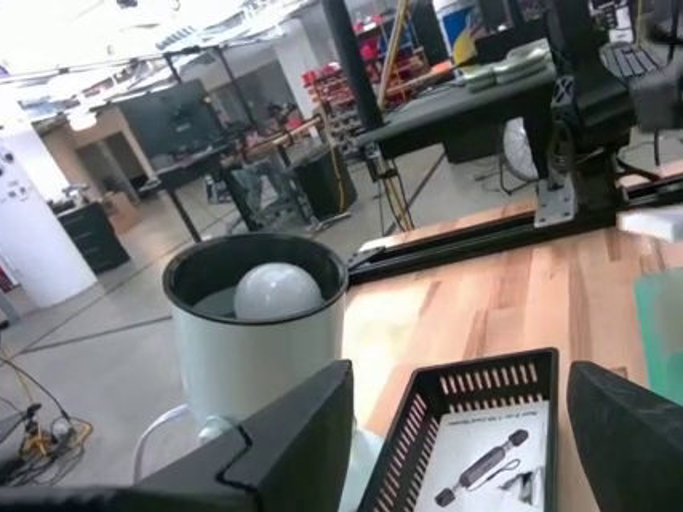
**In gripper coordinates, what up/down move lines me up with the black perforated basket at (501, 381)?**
Down by 16.0cm

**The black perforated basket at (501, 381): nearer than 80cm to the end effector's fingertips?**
Yep

